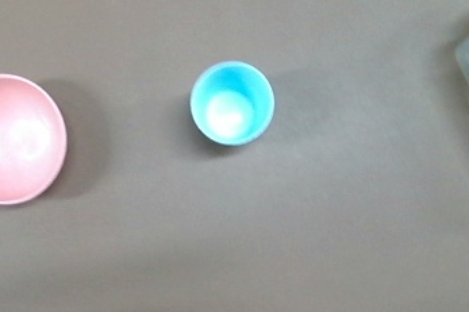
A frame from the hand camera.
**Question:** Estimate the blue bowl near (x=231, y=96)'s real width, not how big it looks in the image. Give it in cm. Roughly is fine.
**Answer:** About 8 cm across.

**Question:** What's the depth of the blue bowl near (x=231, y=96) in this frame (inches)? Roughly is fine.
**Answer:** Somewhere near 22 in.

